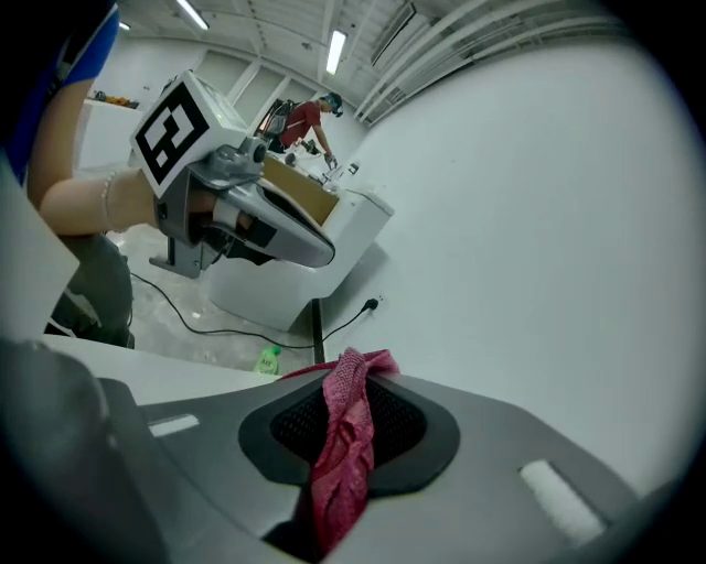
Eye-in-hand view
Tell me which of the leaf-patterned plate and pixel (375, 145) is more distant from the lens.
There isn't a leaf-patterned plate in this view.
